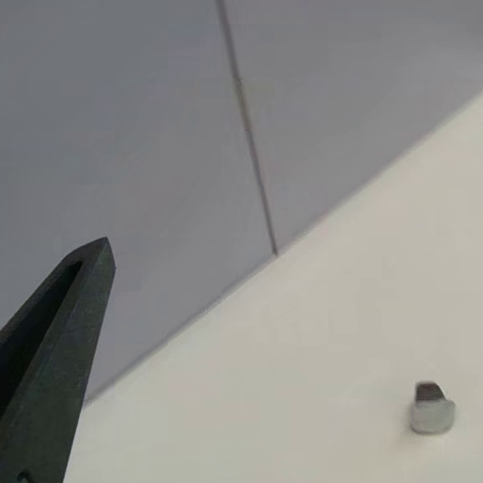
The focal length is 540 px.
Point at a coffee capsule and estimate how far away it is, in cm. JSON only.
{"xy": [431, 408], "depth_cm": 38.2}
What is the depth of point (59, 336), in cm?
8.8
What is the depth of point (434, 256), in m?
0.51
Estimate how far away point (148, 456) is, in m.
0.42
